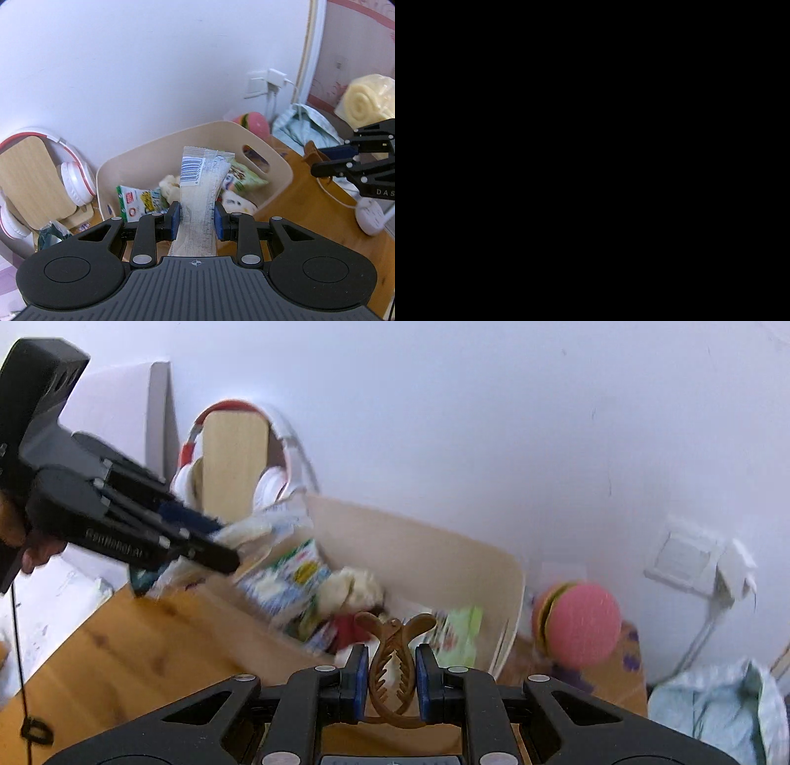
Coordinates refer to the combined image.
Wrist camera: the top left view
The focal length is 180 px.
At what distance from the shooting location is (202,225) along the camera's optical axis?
0.428ft

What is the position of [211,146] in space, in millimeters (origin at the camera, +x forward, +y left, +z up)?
(394, -27, 41)

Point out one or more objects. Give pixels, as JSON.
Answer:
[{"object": "long clear snack packet", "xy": [201, 187]}, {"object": "cable", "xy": [333, 197]}, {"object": "wooden stand", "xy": [32, 177]}, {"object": "clip", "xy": [316, 153]}, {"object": "beige bin", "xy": [278, 162]}]

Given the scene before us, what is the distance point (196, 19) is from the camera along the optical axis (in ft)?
1.00

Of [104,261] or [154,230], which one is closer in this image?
[104,261]

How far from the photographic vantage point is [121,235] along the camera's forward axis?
0.283 feet

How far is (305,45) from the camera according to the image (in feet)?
1.55

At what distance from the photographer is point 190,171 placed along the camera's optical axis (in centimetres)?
14.1

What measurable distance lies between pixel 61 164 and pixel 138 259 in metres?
0.32

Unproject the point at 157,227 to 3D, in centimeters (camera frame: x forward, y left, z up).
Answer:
(10.1, 2.4, -3.6)

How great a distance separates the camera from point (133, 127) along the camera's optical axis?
0.36m

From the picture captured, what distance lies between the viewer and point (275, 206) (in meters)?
0.37

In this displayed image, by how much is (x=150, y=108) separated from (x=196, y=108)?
135mm

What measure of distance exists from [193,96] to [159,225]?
385mm

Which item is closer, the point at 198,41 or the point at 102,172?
the point at 102,172

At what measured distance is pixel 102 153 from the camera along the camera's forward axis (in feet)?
1.08

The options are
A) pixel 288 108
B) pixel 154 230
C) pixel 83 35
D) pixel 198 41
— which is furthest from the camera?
pixel 288 108

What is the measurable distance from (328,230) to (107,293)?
1.462 feet
